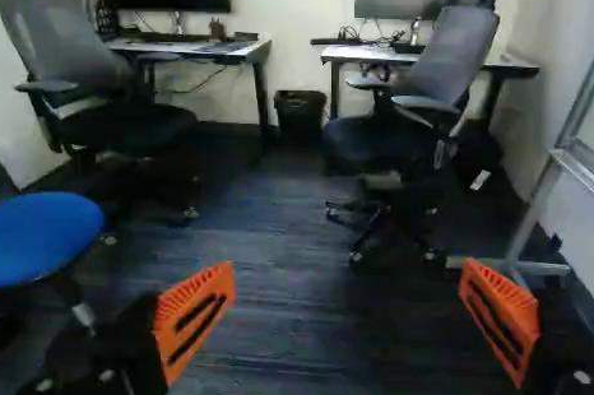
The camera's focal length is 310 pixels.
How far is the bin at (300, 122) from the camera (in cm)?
230.7
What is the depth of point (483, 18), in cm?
108.0
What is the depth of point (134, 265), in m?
1.371
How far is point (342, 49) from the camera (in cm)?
190.4
